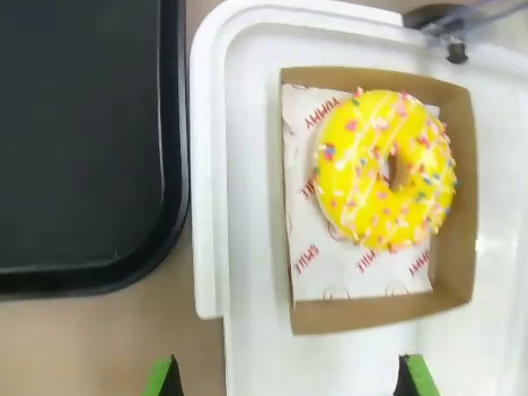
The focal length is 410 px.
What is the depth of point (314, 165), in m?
0.218
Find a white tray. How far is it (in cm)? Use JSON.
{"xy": [288, 383], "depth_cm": 25.5}
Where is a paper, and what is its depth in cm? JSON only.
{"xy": [331, 269], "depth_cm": 25.1}
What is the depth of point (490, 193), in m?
0.280
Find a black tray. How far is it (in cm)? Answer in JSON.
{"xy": [50, 187], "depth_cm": 20.5}
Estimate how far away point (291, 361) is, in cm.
25.3
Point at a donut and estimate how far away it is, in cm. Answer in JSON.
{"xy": [378, 125], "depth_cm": 20.7}
